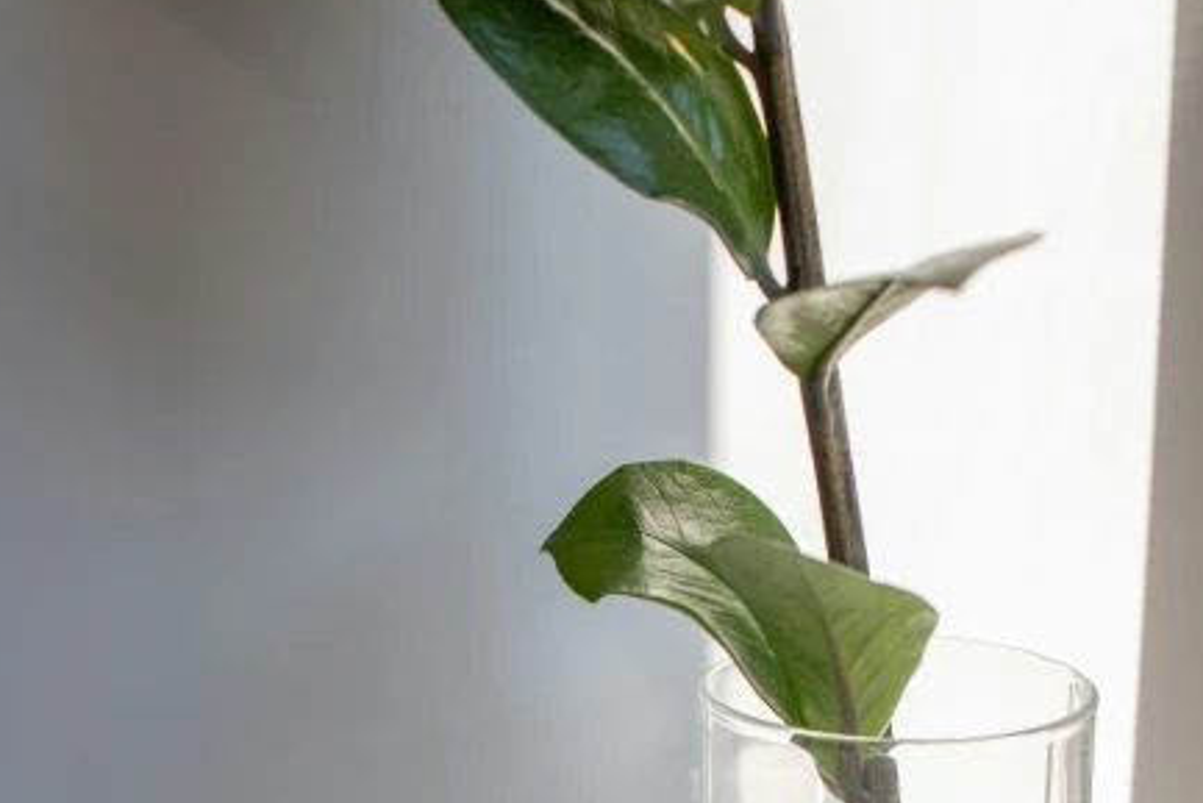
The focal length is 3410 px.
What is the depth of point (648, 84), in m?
0.520
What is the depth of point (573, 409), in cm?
58.9
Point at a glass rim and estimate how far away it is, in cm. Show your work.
Pixel: (909, 740)
Edge pixels: (707, 712), (1098, 698)
Apparent span = √((1098 - 707)² + (712 - 698)²) = 391 px
True span ≈ 6.3 cm
Depth = focal length × true span / apparent span = 3410 × 6.3 / 391 = 54.9 cm
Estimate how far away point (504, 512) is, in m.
0.591
